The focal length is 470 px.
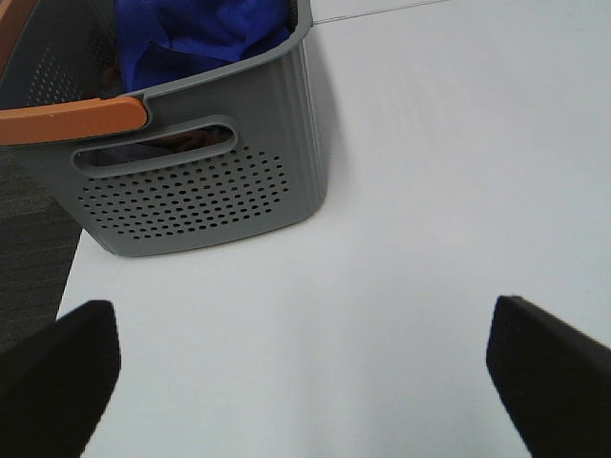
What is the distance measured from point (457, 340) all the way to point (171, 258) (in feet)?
0.890

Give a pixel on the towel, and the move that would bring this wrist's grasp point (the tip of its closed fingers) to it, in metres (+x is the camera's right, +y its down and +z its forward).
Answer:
[190, 37], offset (-0.138, -0.240, 0.456)

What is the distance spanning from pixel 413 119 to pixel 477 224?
15.7 centimetres

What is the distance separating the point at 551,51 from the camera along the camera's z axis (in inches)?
22.52

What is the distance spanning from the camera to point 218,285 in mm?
433

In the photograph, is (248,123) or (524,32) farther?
(524,32)

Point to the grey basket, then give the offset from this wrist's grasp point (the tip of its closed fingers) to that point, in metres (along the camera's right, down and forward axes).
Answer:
(190, 199), offset (-0.096, -0.039, 0.277)

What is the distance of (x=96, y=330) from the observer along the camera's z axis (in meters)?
0.107

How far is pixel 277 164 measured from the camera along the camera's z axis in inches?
15.25

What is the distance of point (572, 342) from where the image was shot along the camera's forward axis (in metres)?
0.093

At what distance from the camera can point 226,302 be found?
1.378ft

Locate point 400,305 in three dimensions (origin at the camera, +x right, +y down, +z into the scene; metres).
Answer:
(0.080, 0.081, 0.393)

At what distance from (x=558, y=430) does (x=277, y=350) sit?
307 mm

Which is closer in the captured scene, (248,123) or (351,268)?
(248,123)

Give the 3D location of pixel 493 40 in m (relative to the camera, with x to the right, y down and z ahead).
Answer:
(0.240, -0.213, 0.603)

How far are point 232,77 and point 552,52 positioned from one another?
444 millimetres

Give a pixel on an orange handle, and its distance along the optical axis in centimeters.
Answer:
(76, 118), 30.8 centimeters

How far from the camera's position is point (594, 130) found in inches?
18.98

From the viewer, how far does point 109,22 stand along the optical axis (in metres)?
0.610

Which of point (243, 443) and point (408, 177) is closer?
point (243, 443)
